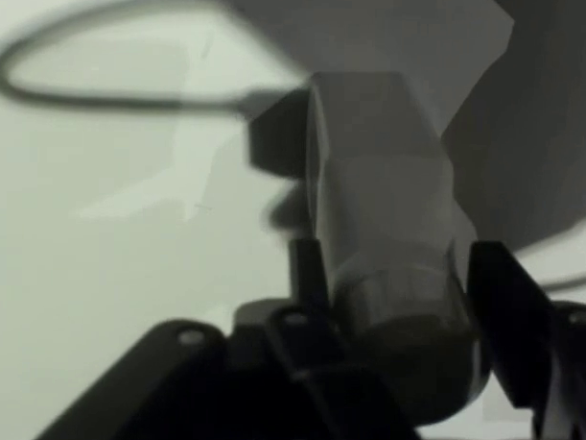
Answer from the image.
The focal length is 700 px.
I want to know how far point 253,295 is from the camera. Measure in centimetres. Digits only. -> 28.9
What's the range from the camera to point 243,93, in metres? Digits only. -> 0.241
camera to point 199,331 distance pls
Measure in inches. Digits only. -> 4.8
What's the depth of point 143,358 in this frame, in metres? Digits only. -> 0.114
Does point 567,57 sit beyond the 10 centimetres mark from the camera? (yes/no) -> Yes
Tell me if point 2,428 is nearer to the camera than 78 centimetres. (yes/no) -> Yes
